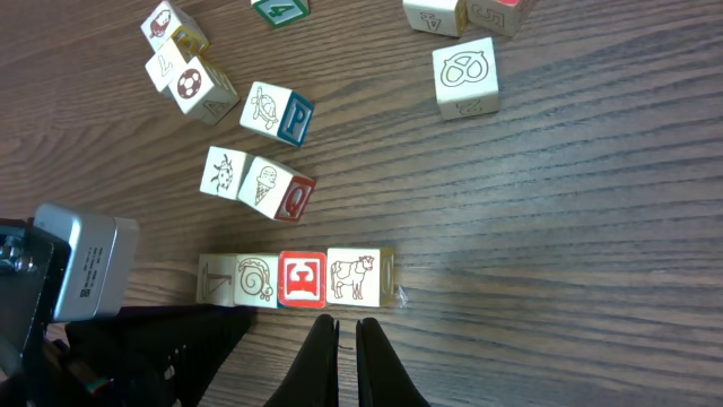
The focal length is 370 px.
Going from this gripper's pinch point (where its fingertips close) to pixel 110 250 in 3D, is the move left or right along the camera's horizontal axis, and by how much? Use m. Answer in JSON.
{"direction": "left", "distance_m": 0.099}

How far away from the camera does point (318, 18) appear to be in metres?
0.25

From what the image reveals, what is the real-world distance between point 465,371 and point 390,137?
5.49 inches

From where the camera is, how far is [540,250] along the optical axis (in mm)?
190

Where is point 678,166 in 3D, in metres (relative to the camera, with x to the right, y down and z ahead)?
(0.152, -0.017, 0.173)

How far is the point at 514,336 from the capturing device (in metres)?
0.19

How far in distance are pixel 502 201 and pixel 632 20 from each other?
0.11m

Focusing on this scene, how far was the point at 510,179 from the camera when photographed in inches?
7.82

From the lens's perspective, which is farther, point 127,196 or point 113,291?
point 127,196

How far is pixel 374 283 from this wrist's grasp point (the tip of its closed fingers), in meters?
0.09

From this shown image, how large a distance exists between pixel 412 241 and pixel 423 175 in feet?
0.13

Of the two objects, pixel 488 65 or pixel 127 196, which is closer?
pixel 488 65

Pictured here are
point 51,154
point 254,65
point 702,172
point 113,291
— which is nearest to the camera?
point 113,291

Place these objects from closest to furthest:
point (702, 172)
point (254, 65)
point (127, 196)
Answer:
point (702, 172)
point (254, 65)
point (127, 196)

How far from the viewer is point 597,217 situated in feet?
0.60

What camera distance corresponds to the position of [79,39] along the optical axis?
1.146 ft

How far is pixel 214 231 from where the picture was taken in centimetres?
26.6

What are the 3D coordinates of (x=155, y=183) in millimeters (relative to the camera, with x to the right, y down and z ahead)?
(-163, -14, 292)

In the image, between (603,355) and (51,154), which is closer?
(603,355)

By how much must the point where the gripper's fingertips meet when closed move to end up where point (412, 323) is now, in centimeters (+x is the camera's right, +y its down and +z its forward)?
(3.1, 3.5, 11.4)

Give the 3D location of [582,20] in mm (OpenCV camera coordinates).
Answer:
(120, -97, 194)

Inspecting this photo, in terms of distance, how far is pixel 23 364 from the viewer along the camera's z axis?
0.13 m

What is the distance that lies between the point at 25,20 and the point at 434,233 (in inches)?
18.93

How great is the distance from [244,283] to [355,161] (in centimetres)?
10.0

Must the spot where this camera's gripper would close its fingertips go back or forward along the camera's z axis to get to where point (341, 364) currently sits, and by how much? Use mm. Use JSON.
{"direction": "back", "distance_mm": 20}

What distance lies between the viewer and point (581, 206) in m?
0.18

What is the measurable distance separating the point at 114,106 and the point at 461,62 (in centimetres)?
30.0
